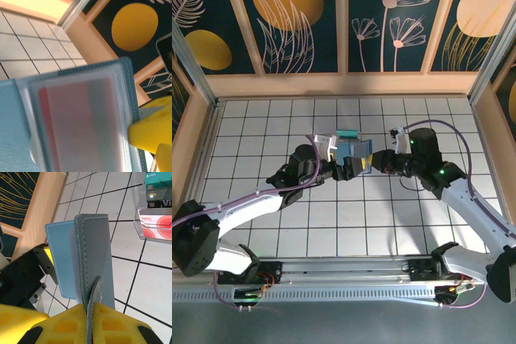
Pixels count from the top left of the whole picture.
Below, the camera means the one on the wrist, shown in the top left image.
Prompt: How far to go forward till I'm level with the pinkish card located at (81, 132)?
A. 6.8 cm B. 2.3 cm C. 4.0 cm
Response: B.

